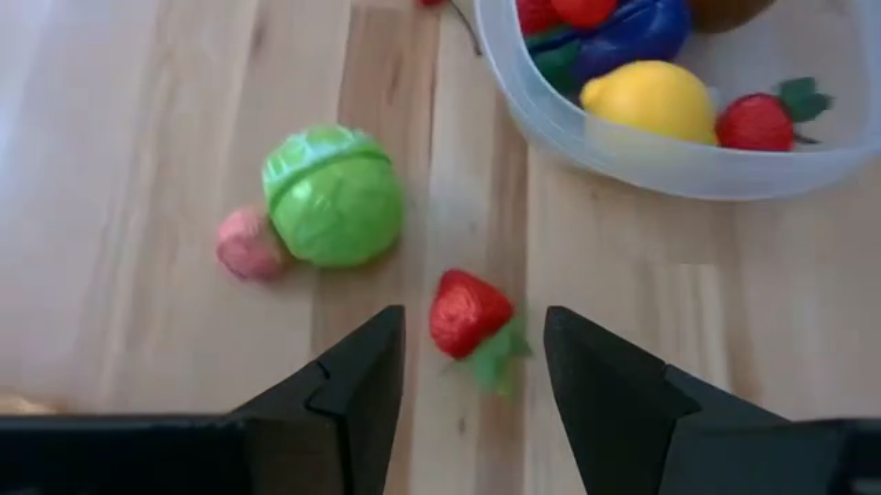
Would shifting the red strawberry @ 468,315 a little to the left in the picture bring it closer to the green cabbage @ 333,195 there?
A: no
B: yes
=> B
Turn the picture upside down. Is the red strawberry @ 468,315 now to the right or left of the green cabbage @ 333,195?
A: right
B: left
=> B
